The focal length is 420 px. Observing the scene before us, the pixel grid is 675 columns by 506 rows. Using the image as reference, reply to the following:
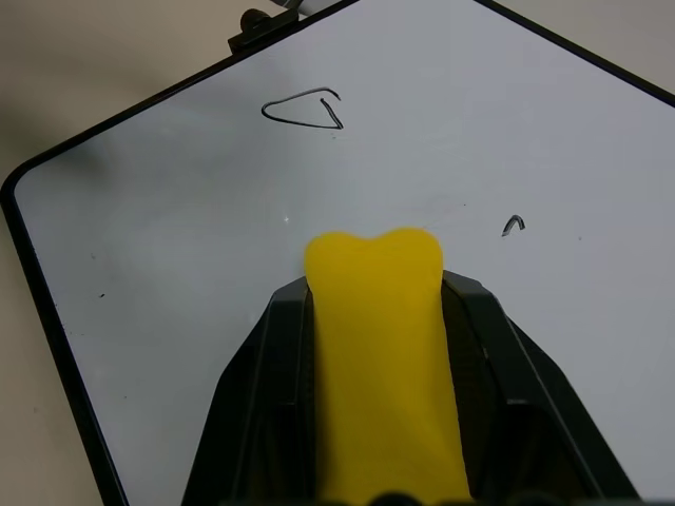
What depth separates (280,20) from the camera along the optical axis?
0.176 meters

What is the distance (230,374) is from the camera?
0.067 m

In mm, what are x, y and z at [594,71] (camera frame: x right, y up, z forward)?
(95, 66, 149)

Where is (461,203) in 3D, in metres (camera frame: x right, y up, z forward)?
(0.039, 0.015, 0.125)

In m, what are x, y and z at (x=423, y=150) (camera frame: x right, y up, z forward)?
(0.030, 0.034, 0.138)

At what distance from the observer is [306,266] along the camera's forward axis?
9.6 cm

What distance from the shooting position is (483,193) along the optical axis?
0.415 ft

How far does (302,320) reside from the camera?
0.254ft

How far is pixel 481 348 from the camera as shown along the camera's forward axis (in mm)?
69

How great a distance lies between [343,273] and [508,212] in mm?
60

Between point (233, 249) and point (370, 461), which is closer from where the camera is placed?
point (370, 461)

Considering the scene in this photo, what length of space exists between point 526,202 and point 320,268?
2.74 inches

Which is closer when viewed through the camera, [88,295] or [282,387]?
[282,387]

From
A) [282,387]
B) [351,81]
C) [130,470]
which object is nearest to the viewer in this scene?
[282,387]

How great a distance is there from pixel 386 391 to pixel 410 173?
0.075 metres

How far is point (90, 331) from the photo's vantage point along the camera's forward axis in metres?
0.109

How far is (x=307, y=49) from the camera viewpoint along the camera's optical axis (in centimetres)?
16.9

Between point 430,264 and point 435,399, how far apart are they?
0.029 m

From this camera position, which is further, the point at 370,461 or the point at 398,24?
the point at 398,24

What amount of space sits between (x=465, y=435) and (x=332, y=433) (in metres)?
0.024

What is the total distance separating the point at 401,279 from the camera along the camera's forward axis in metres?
0.093

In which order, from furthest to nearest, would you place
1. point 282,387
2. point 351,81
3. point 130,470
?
point 351,81, point 130,470, point 282,387
